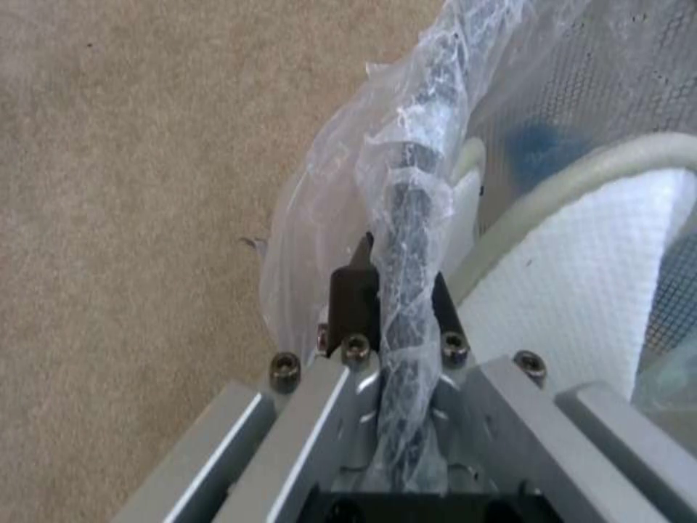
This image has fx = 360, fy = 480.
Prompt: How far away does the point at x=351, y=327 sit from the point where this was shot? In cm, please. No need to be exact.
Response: 11

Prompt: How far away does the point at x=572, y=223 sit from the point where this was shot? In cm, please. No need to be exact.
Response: 14

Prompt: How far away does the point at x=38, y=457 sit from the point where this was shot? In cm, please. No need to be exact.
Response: 33

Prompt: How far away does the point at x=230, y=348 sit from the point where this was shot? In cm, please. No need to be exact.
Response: 38

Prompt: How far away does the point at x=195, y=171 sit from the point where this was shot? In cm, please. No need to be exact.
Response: 42

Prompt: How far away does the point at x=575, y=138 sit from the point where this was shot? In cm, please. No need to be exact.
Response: 18

